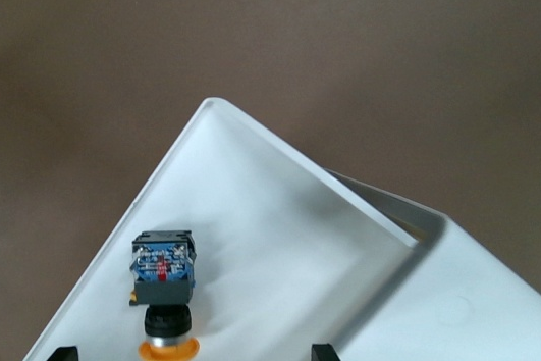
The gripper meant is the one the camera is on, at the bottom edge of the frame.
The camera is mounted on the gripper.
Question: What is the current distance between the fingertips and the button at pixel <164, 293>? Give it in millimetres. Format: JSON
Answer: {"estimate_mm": 98}

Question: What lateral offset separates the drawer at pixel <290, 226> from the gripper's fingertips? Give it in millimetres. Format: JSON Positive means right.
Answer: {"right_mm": 60}

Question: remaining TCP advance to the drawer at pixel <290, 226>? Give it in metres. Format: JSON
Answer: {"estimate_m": 0.114}

